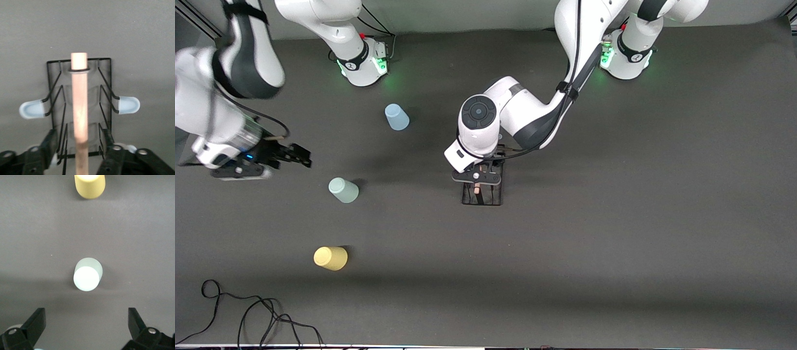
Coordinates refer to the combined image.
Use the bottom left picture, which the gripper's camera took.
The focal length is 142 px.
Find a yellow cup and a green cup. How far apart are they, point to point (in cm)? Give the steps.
Yellow cup: at (90, 185), depth: about 30.2 cm
Green cup: at (87, 273), depth: about 29.7 cm
Gap across the image: about 19.0 cm
Depth gap = 30.2 - 29.7 = 0.5 cm
Straight-line distance = sqrt(gap across the image^2 + depth gap^2) = sqrt(19.0^2 + 0.5^2) = 19.0 cm
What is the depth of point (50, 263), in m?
0.391
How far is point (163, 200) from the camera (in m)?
0.360
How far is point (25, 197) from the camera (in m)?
0.368
